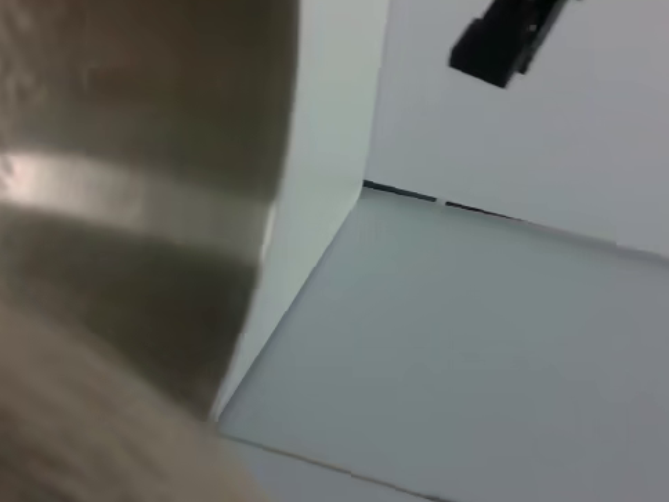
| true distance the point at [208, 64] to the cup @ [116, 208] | 0.05 m |
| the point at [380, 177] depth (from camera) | 0.89 m |
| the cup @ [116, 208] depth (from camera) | 0.26 m |
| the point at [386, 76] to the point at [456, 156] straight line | 0.11 m |
